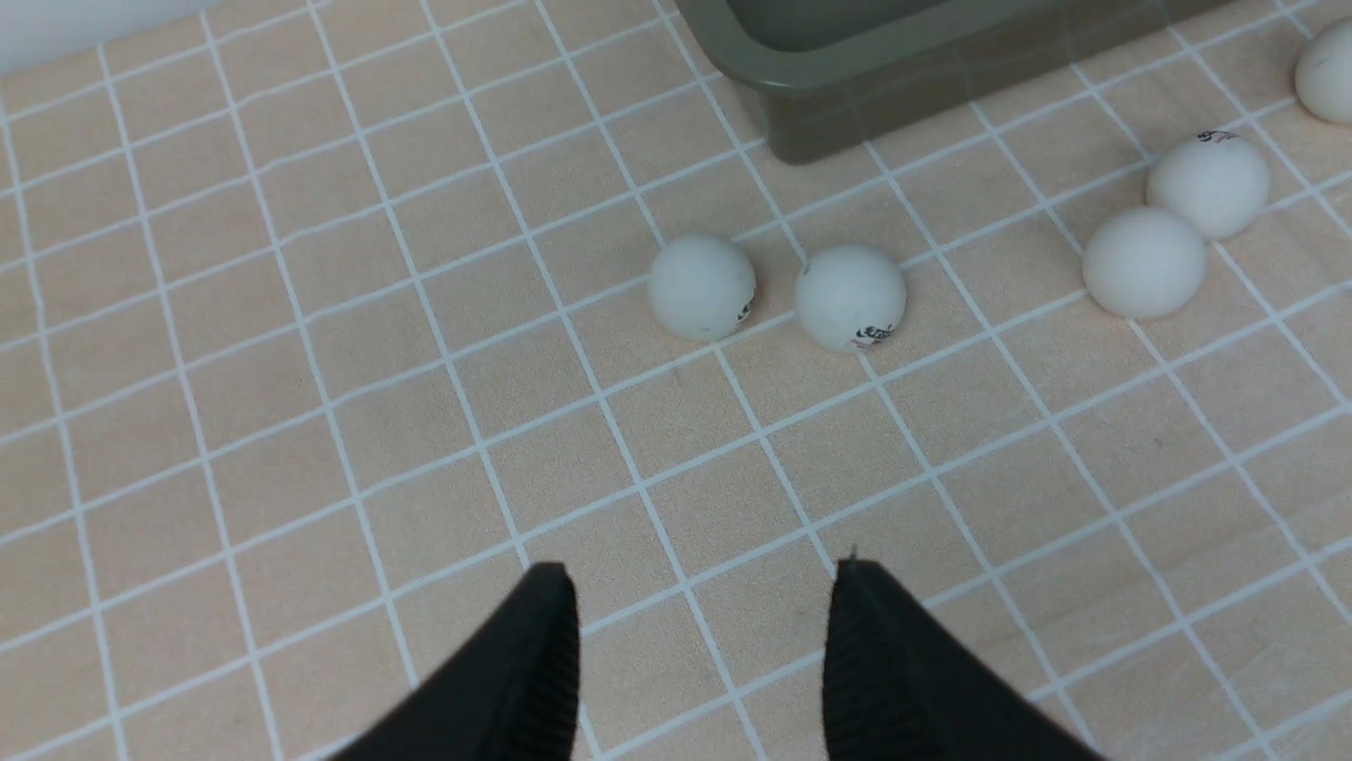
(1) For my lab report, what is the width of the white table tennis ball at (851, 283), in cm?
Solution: 3.8 centimetres
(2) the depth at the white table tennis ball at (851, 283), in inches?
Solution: 13.0 inches
